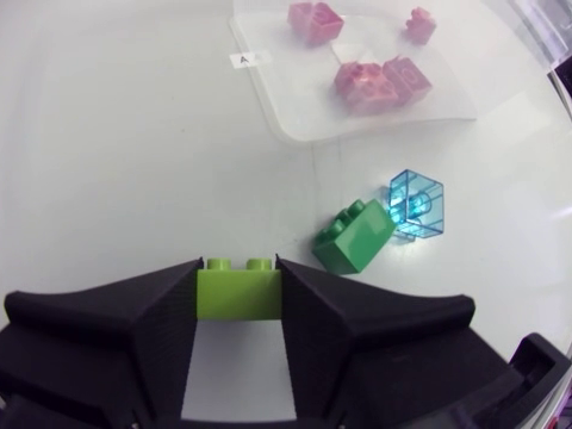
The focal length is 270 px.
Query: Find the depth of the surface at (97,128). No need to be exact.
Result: 0.13 m.
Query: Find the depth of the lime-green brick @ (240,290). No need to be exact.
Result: 0.10 m.
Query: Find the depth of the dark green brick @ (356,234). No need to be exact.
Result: 0.12 m.
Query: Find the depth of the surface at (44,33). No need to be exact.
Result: 0.14 m.
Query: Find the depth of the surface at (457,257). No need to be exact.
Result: 0.17 m.
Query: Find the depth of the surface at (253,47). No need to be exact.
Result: 0.17 m.
